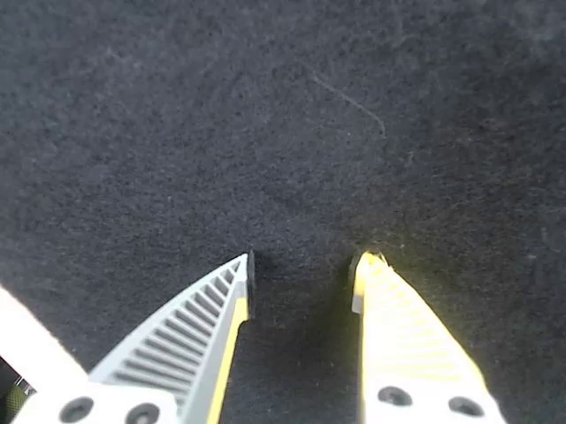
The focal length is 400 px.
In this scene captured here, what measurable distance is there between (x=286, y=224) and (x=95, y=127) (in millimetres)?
79

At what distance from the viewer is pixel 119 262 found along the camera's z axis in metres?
0.167

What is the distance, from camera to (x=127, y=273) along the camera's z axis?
0.554 ft

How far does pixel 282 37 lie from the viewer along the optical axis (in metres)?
0.131

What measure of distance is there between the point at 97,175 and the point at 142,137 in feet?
0.082

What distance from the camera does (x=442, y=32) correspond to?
0.126 m

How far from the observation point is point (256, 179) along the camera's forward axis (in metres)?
0.150

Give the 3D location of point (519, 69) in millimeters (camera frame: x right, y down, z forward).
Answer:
(76, -46, 128)

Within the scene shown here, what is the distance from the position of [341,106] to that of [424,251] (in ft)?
0.207

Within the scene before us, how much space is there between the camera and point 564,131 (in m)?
0.133

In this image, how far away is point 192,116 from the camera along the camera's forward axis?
0.468 feet

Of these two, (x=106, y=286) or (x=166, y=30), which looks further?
(x=106, y=286)

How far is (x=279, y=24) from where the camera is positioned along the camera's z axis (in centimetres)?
12.9

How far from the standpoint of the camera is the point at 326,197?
14.9 centimetres

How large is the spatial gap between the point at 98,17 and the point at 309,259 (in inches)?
4.47

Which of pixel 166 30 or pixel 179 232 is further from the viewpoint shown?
pixel 179 232

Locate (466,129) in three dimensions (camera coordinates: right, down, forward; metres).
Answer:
(0.062, -0.029, 0.136)

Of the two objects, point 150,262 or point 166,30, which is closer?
point 166,30

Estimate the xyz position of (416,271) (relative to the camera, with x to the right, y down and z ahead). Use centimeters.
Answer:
(5.2, 2.3, 15.6)

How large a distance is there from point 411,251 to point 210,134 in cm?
8.7

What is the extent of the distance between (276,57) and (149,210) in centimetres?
7.6
